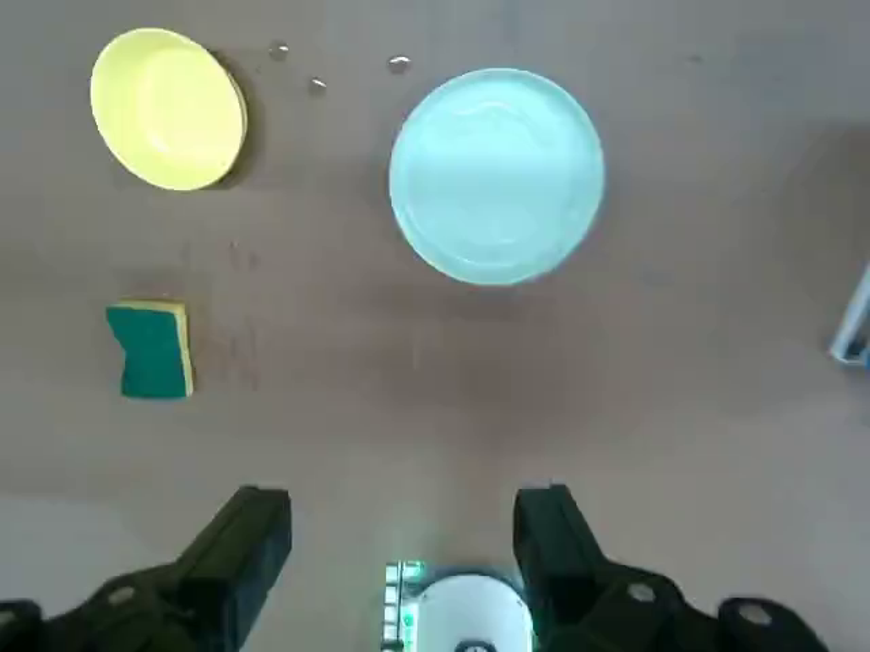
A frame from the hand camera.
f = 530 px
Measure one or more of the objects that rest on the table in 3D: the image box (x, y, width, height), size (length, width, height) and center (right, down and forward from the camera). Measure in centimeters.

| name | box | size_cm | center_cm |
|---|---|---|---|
| yellow bowl | [90, 29, 156, 161] | [11.2, 11.0, 4.3] | [-21.6, -17.6, 43.8] |

